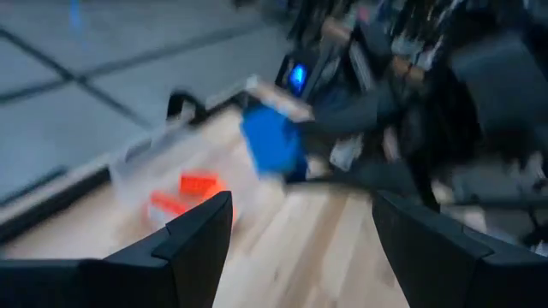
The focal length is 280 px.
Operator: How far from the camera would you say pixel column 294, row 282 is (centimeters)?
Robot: Pixel column 294, row 282 sits about 42.7 cm away.
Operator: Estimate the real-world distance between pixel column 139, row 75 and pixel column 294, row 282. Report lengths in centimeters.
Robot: approx 219.9 cm
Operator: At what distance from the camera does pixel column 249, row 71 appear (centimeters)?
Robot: Pixel column 249, row 71 sits about 282.1 cm away.
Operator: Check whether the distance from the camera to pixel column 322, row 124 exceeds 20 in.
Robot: no
